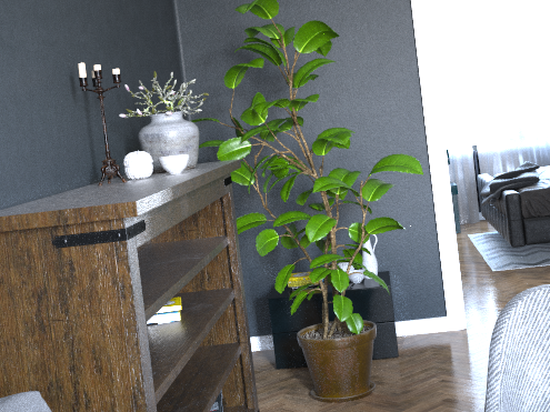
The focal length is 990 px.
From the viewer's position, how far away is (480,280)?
7047 millimetres

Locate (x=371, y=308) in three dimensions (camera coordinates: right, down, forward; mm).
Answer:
(509, 535, 5206)

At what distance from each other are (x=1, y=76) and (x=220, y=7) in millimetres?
2846

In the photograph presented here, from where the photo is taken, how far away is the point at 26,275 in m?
2.58

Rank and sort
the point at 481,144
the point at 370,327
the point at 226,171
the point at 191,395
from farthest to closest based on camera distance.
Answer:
1. the point at 481,144
2. the point at 370,327
3. the point at 226,171
4. the point at 191,395

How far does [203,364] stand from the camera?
161 inches

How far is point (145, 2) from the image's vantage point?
16.2 feet

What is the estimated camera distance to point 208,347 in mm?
4389

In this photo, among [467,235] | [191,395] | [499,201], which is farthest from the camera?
[467,235]

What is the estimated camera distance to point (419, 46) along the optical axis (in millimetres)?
5518

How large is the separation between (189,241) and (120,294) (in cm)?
174

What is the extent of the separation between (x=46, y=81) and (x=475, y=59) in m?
7.29

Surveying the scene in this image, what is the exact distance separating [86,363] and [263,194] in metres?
3.21

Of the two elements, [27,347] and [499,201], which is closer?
[27,347]

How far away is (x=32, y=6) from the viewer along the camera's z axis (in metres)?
3.28

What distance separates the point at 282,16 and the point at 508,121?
16.2 feet

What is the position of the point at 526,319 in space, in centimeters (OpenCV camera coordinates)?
(65, 29, 253)

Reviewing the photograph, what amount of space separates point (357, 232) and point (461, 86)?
570cm

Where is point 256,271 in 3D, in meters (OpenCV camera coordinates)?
(-0.11, 0.38, 5.79)

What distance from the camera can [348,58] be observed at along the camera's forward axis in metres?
5.60

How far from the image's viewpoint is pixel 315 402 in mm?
4638

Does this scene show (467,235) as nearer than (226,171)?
No
